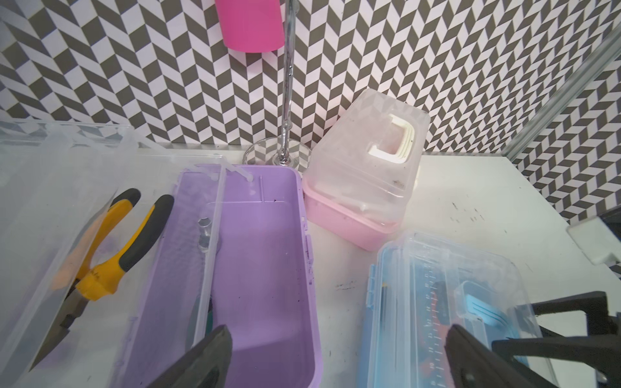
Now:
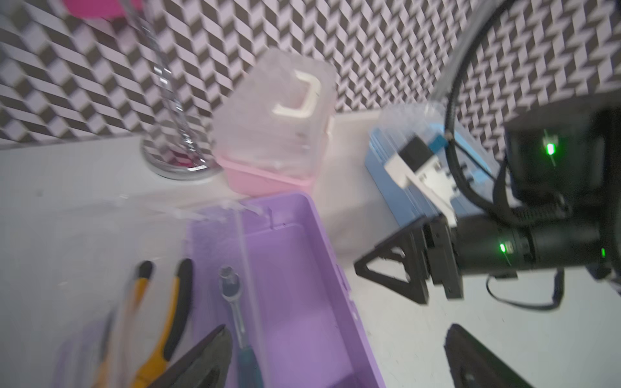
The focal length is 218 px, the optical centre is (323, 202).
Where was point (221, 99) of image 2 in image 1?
[313, 127]
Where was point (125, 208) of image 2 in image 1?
[225, 221]
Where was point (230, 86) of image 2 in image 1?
[324, 117]
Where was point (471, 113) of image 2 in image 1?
[556, 175]
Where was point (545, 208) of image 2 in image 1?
out of view
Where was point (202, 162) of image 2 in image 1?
hidden
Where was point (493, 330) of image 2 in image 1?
out of view
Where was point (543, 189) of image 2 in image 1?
out of view
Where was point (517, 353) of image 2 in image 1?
out of view
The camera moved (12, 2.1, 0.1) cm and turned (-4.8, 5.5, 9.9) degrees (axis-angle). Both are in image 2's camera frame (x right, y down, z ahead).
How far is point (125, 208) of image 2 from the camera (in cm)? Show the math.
In image 1: (225, 221)
Lens distortion: small
Without the rotation = (225, 221) rotated by (4.8, -5.5, -9.9) degrees = (203, 222)
Shift in x = 203 - 125 = 78 px
Pixels from centre = 203 - 323 = -120 px
Depth = (focal length * move right - pixels from centre * move ahead) / shift = (218 * 12 - (-120) * 0.1) / 78 = (2616 - (-12)) / 78 = 2628 / 78 = 33.7 cm
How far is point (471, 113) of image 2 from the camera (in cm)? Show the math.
In image 1: (556, 175)
Lens distortion: small
Without the rotation = (556, 175) rotated by (4.8, -5.5, -9.9) degrees = (511, 124)
Shift in x = 511 - 471 = 40 px
Pixels from centre = 511 - 323 = 188 px
Depth = (focal length * move right - pixels from centre * move ahead) / shift = (218 * 12 - 188 * 0.1) / 40 = (2616 - 18.8) / 40 = 2597.2 / 40 = 64.9 cm
